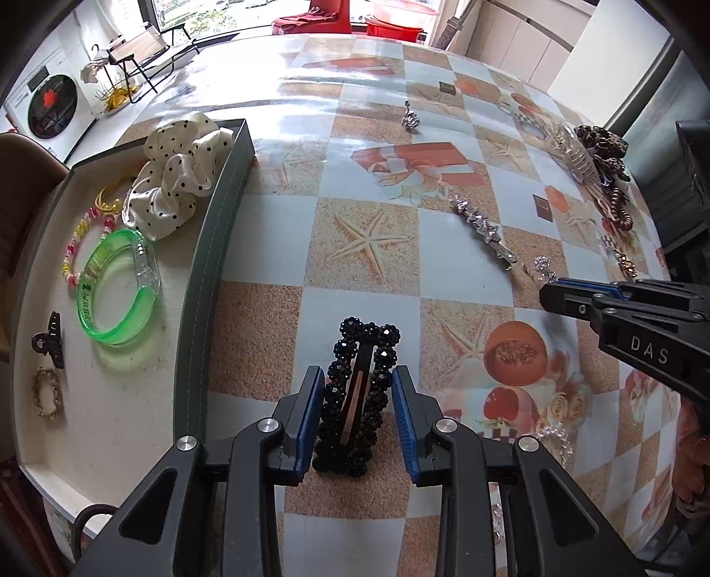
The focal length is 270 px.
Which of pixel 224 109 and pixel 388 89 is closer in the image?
pixel 224 109

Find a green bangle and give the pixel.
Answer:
(118, 289)

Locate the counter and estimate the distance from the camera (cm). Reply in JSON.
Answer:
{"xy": [275, 248], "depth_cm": 15.7}

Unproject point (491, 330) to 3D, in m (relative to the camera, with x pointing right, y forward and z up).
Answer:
(0.082, 0.153, -0.017)

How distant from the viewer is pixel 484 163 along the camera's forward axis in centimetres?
19.8

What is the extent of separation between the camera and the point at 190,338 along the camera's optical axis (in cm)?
11.0

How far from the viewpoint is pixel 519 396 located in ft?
0.466

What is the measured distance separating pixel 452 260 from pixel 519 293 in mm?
54

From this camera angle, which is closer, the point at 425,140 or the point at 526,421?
the point at 526,421

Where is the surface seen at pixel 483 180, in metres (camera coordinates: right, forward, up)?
(0.101, 0.190, 0.100)

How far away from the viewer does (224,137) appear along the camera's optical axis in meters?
0.128

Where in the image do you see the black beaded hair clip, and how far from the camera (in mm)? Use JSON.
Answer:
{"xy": [357, 391], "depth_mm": 119}

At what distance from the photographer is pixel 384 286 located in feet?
0.509

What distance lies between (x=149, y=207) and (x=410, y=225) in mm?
172

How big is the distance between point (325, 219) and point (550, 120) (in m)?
0.367

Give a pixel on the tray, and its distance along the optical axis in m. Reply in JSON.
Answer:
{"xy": [208, 275], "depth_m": 0.129}

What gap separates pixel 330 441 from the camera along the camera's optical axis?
0.373 ft

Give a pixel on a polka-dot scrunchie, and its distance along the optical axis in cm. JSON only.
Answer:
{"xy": [177, 177], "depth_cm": 12.2}

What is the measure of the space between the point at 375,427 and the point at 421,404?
0.036 metres

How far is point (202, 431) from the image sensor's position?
0.116m

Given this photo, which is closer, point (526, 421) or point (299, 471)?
point (299, 471)

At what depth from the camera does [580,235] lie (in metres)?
0.189
